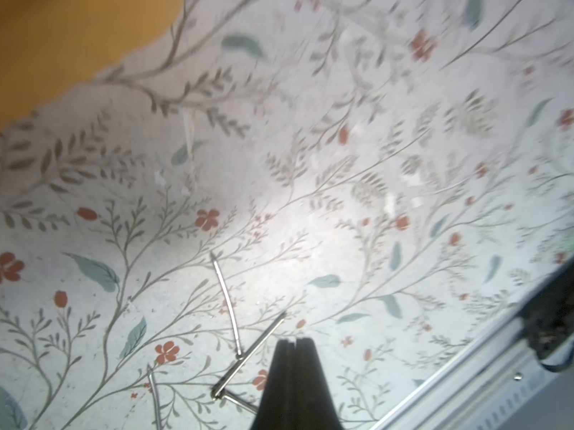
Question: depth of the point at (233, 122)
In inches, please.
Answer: Relative to the camera, the point at (233, 122) sits at a depth of 5.6 in.

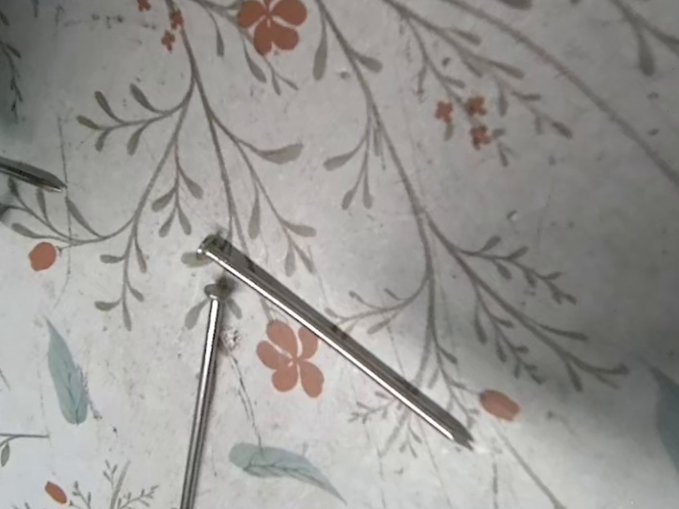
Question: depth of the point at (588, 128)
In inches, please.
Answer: Relative to the camera, the point at (588, 128) sits at a depth of 5.0 in.

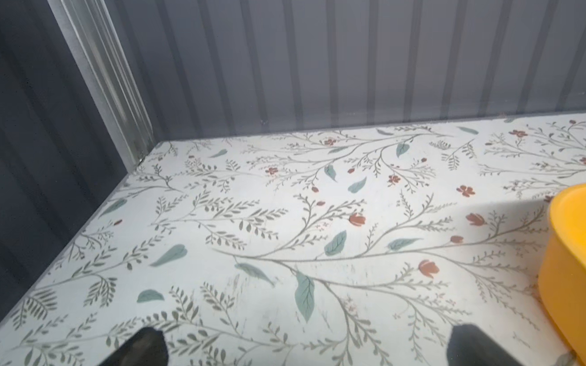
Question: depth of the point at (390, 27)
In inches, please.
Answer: Relative to the camera, the point at (390, 27) sits at a depth of 15.4 in.

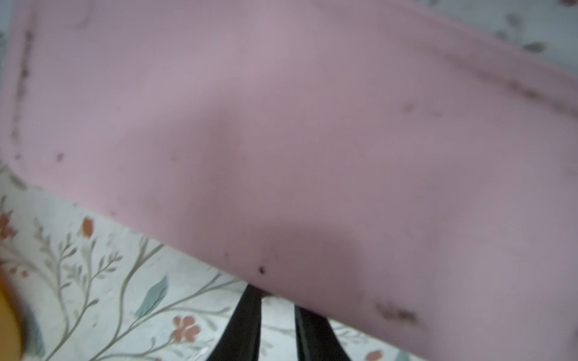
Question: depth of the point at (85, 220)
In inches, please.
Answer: Relative to the camera, the point at (85, 220) sits at a depth of 4.0 in.

